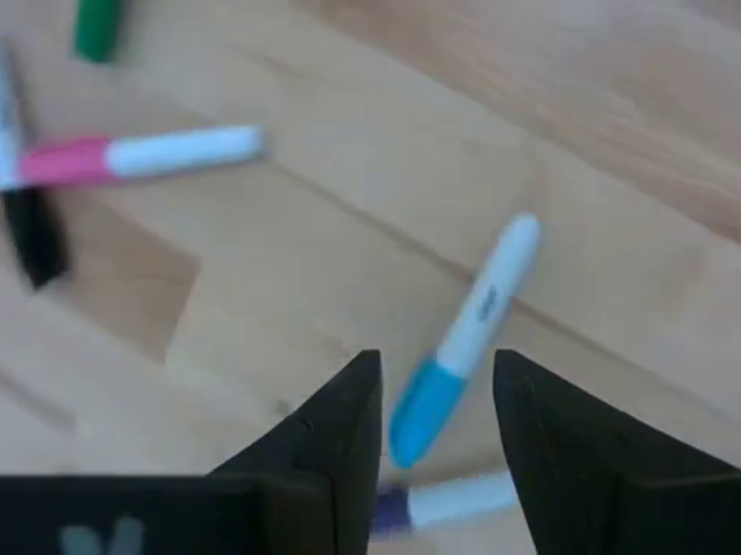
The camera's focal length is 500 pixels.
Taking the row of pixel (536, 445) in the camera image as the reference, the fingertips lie above it.
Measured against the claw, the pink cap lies left.
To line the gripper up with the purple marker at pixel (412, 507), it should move 0.003m to the left and 0.075m down.
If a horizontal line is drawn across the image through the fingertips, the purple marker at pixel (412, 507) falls below it.
